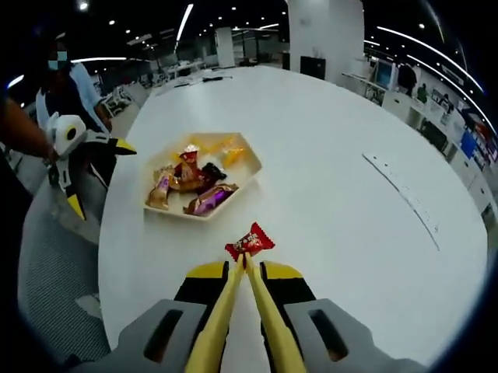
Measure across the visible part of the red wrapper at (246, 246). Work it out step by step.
True size: about 3.7 cm
Edge pixels: (233, 258), (264, 233)
Size in pixels = sqrt((264 - 233)^2 + (258 - 233)^2) = 40 px
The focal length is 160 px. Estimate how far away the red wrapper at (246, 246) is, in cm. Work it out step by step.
Distance from the camera = focal length * true size / size in pixels = 160 * 3.7 / 40 = 14.8 cm
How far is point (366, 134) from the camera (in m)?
0.368
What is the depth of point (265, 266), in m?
0.092
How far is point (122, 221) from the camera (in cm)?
23.4
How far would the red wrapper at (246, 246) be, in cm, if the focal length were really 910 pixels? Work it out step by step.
Distance from the camera = focal length * true size / size in pixels = 910 * 3.7 / 40 = 84.2 cm
